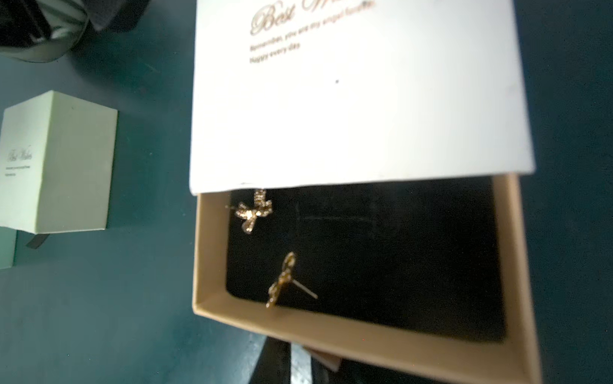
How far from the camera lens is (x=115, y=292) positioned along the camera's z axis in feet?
0.536

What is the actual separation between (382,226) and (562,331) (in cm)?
5.3

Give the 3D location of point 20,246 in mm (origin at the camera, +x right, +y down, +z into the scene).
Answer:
(-281, 49, 231)

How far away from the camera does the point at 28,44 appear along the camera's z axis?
8.5cm

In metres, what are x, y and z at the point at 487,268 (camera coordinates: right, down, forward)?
(0.056, 0.022, 0.084)

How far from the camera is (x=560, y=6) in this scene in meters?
0.081

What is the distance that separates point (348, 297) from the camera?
0.101m

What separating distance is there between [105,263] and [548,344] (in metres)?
0.228

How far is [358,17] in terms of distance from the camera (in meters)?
0.070

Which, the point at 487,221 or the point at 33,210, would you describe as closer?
the point at 487,221

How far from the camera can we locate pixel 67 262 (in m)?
0.192

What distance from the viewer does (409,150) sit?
0.206ft

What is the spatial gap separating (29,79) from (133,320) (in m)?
0.306

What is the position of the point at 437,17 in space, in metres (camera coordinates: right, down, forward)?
(0.032, -0.040, 0.062)

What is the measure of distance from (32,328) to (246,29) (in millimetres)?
295

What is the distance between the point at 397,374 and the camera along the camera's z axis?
0.093 metres

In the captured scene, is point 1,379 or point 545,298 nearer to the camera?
point 545,298

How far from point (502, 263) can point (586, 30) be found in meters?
0.069

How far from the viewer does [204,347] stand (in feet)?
0.424

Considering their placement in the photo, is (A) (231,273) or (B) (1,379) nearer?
(A) (231,273)

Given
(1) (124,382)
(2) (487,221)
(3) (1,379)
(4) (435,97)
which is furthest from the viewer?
(3) (1,379)

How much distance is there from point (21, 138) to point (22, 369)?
0.189 m

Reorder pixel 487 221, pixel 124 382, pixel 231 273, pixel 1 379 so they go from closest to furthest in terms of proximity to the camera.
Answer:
1. pixel 487 221
2. pixel 231 273
3. pixel 124 382
4. pixel 1 379
